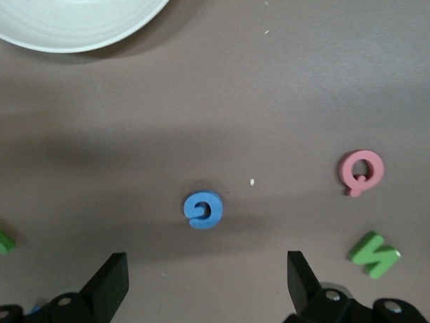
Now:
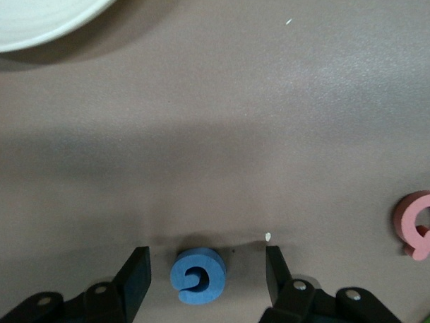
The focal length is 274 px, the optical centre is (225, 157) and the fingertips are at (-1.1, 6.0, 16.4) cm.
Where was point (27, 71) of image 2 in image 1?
[85, 64]
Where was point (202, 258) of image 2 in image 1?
[206, 195]
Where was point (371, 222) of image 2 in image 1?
[323, 172]
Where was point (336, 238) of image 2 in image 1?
[299, 184]
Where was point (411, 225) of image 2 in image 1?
[349, 172]
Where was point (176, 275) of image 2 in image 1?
[188, 208]
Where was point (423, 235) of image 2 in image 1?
[357, 179]
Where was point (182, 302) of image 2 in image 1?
[192, 228]
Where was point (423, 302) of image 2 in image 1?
[359, 228]
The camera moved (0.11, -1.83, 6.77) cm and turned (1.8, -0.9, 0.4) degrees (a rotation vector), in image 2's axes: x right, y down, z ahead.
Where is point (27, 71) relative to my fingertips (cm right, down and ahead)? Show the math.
In image 1: (85, 64)
Lens distortion: small
With the camera's turn undone = (85, 64) rotated by (-1.8, 0.9, -0.4) degrees = (91, 75)
Parallax in x = 91 - 27 = 64 px
Pixels from centre = 91 - 225 = -134 px
Depth = (focal length * move right - pixels from centre * move ahead) / parallax = (274 * 0.11 - (-134) * 6.77) / 64 = (30.14 - (-907.18)) / 64 = 937.32 / 64 = 14.6 cm
Right of the camera ~ -10.7 cm
Down from the camera ~ -4.7 cm
Offset = (right, down, depth) - fingertips = (-10.7, -4.7, 14.6) - (-1.1, 6.0, 16.4) = (-9.6, -10.7, -1.8) cm
Between the fingers? no
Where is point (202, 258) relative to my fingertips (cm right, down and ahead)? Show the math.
In image 1: (206, 195)
Lens distortion: small
With the camera's turn undone = (206, 195) rotated by (-1.8, 0.9, -0.4) degrees = (211, 204)
Parallax in y = 204 - 258 = -54 px
Pixels from centre = 204 - 157 = 47 px
Depth = (focal length * move down - pixels from centre * move ahead) / parallax = (274 * (-1.83) - 47 * 6.77) / (-54) = (-501.42 - 318.19) / (-54) = -819.61 / (-54) = 15.2 cm
Right of the camera = (x - centre x) * depth / focal length = (202 - 225) * 15.2 / 274 = -1.3 cm
Down from the camera = (y - centre y) * depth / focal length = (258 - 157) * 15.2 / 274 = 5.6 cm
Offset = (right, down, depth) - fingertips = (-1.3, 5.6, 15.2) - (-1.1, 6.0, 16.4) = (-0.2, -0.4, -1.2) cm
Between the fingers? yes
